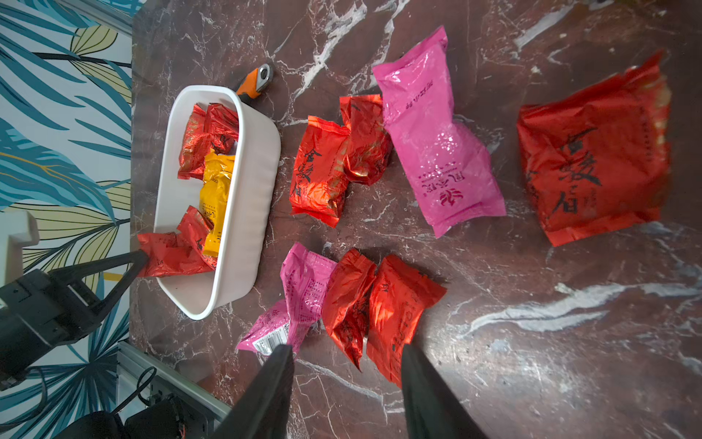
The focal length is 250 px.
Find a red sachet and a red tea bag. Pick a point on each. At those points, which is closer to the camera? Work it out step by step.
Red sachet: pixel (596, 148), depth: about 13.1 cm
Red tea bag: pixel (344, 308), depth: about 19.5 cm
Depths: 13.1 < 19.5
Closer: red sachet
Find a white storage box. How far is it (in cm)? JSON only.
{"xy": [198, 293], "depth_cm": 32.8}
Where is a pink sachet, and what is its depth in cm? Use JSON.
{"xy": [444, 157], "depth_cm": 16.3}
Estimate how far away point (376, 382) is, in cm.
23.1
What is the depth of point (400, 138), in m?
0.184
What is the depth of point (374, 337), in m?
0.214
